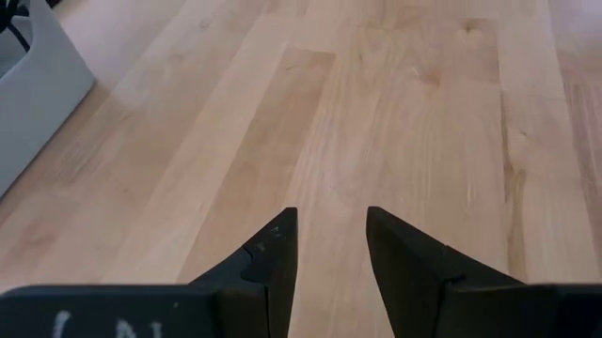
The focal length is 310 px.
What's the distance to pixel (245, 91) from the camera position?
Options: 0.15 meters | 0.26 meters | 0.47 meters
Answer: 0.26 meters
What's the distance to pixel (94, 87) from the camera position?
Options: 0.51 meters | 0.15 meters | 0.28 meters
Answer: 0.28 meters
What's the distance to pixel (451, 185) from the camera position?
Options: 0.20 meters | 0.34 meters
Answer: 0.20 meters
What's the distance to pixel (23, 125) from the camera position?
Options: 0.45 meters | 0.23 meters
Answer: 0.23 meters
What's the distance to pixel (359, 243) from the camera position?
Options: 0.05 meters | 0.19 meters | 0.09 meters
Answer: 0.19 meters
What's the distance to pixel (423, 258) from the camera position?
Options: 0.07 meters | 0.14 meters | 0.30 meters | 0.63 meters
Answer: 0.07 meters
